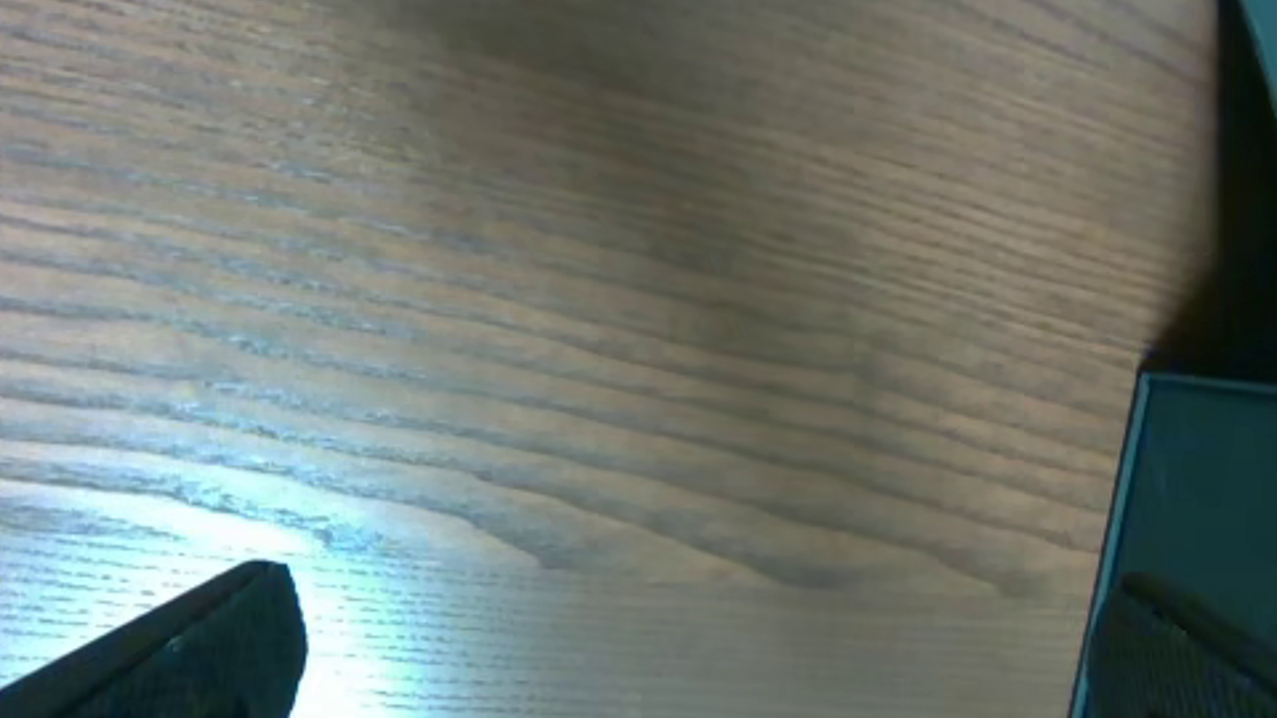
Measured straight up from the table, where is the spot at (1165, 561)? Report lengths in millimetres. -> ~25 mm
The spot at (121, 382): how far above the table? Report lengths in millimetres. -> ~0 mm
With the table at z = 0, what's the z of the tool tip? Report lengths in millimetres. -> ~161 mm
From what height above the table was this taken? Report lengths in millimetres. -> ~251 mm
